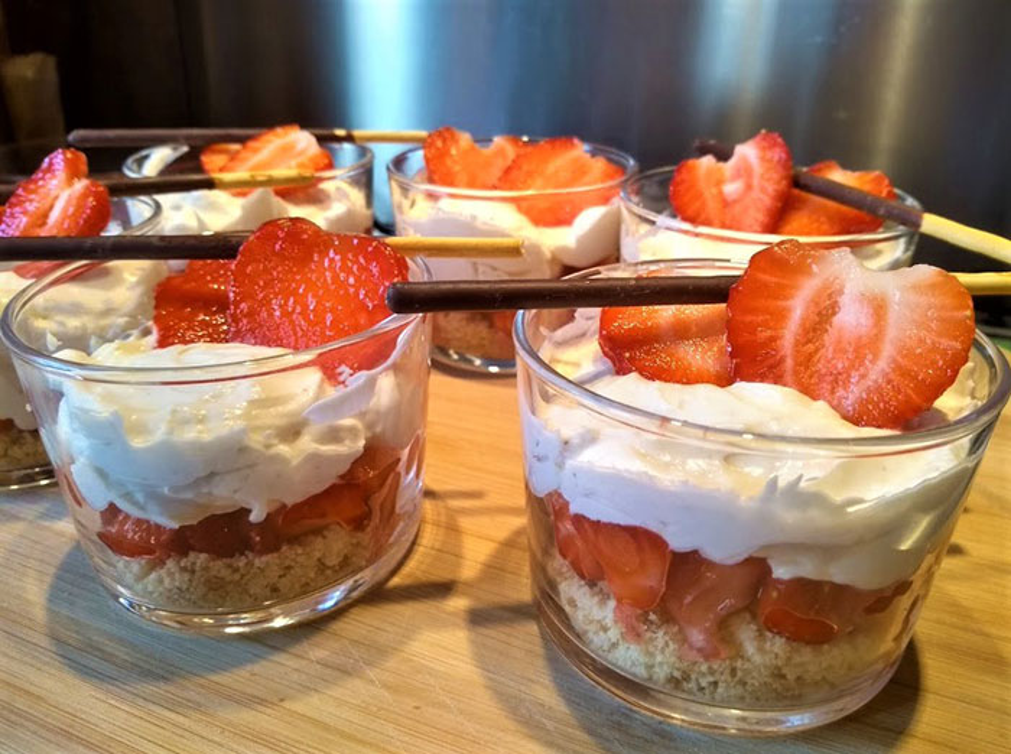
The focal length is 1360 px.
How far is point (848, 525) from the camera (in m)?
0.231
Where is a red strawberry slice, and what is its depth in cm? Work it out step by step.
Position in the image: (848, 332)
Endpoints: (727, 306), (966, 356)
Size in the image = √((966 - 727)² + (356 - 306)²) = 244 px
Actual size ≈ 4.6 cm
Depth = focal length × actual size / size in the image = 1360 × 4.6 / 244 = 25.6 cm
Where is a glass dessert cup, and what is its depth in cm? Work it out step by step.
Position in the image: (728, 244)
Endpoints: (621, 221), (913, 250)
Size in the image = √((913 - 621)² + (250 - 221)²) = 293 px
Actual size ≈ 7.8 cm
Depth = focal length × actual size / size in the image = 1360 × 7.8 / 293 = 36.2 cm
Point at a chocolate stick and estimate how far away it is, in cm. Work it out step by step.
Position in the image: (220, 135)
Endpoints: (67, 137), (425, 135)
Size in the image = √((425 - 67)² + (137 - 135)²) = 358 px
Actual size ≈ 11.3 cm
Depth = focal length × actual size / size in the image = 1360 × 11.3 / 358 = 42.9 cm
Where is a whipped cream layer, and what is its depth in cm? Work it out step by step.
Position in the image: (740, 480)
Endpoints: (523, 423), (952, 519)
Size in the image = √((952 - 523)² + (519 - 423)²) = 440 px
Actual size ≈ 7.6 cm
Depth = focal length × actual size / size in the image = 1360 × 7.6 / 440 = 23.5 cm
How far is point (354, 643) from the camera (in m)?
0.283
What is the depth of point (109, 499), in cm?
27.2
